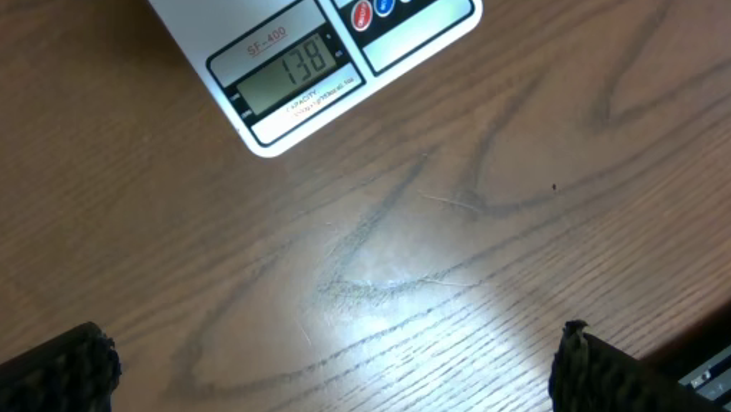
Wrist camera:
Side to side, the width of the display is about 2.0 cm.
The span of the display along its longest direction is 5.1 cm.
